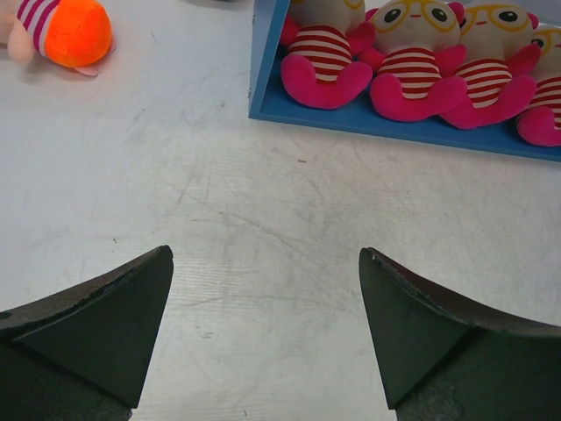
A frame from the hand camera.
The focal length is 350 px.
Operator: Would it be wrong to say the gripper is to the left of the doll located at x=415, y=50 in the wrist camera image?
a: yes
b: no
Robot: b: no
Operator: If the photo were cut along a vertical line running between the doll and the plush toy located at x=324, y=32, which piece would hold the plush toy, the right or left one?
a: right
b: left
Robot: b: left
